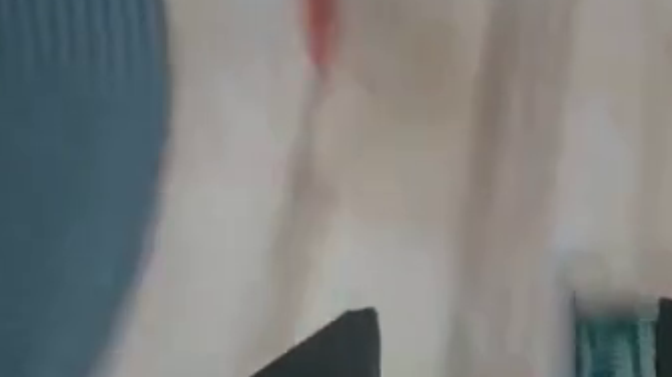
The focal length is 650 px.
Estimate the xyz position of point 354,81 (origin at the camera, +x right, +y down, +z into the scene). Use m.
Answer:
(0.006, -0.030, 0.187)

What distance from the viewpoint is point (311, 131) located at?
183mm

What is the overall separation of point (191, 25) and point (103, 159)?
0.047 metres

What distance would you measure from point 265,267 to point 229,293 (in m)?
0.011

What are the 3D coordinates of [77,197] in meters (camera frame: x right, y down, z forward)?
(-0.067, 0.003, 0.186)

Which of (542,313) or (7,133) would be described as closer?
(542,313)

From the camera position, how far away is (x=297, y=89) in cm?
18.9

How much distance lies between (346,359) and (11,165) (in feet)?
0.463

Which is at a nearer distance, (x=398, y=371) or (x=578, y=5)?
(x=398, y=371)

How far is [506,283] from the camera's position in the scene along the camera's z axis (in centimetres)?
16.0

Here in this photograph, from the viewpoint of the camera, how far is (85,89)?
19.7 cm

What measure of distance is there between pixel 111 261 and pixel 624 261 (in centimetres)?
13.2

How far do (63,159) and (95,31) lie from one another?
4.0 cm

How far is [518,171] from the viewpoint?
0.170 metres

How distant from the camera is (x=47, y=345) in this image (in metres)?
0.172

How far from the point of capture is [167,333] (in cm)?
16.9

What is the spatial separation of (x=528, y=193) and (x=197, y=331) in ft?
0.300

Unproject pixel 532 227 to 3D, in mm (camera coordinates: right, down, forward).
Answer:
(52, 10, 164)

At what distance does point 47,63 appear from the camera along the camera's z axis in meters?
0.202

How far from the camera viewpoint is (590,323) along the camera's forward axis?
0.495ft
